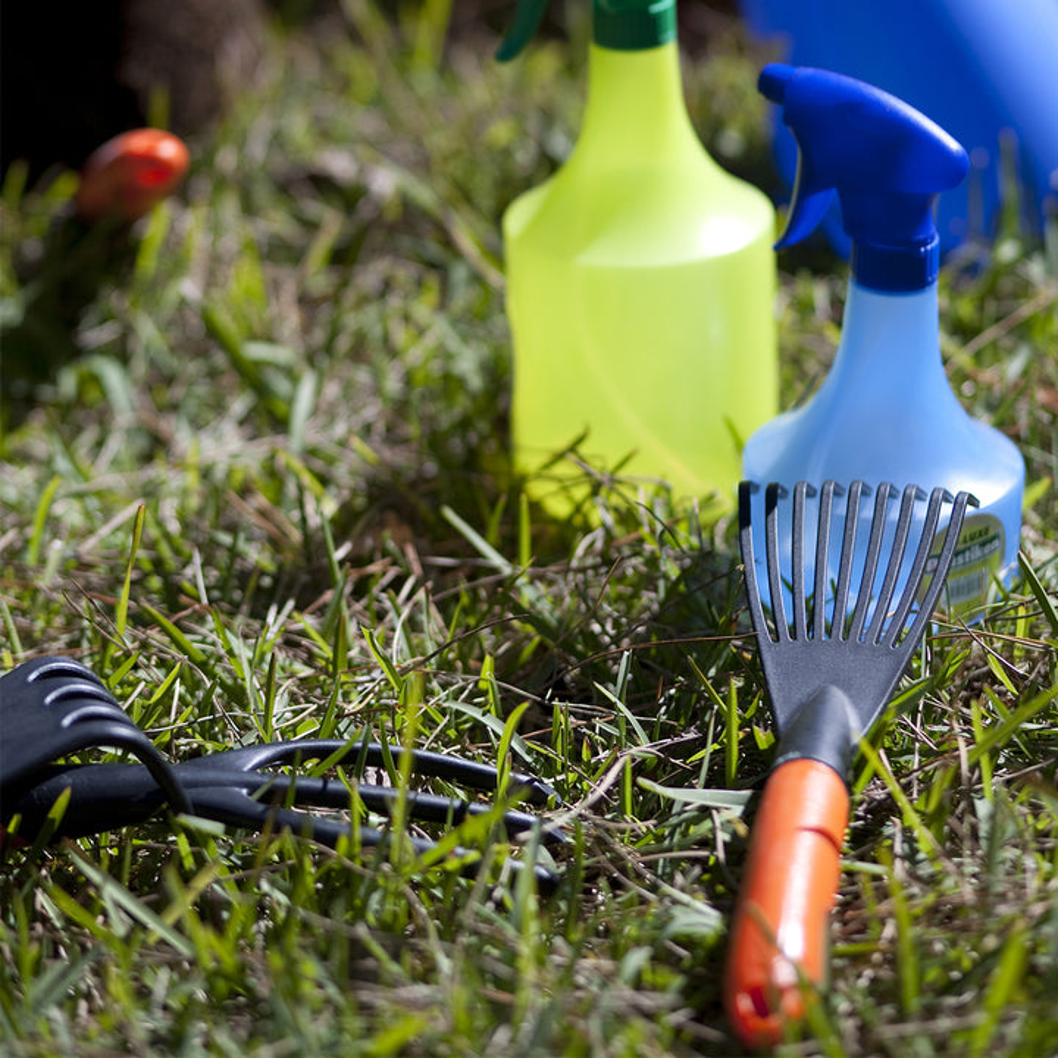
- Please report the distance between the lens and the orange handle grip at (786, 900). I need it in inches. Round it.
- 28in
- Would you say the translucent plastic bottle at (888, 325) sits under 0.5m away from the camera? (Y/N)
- N
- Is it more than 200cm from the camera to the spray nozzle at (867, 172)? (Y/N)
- N
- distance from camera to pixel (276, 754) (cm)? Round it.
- 81cm
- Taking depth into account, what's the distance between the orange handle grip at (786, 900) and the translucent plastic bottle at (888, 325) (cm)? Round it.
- 27cm
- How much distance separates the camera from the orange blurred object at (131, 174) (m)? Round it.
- 1.17m
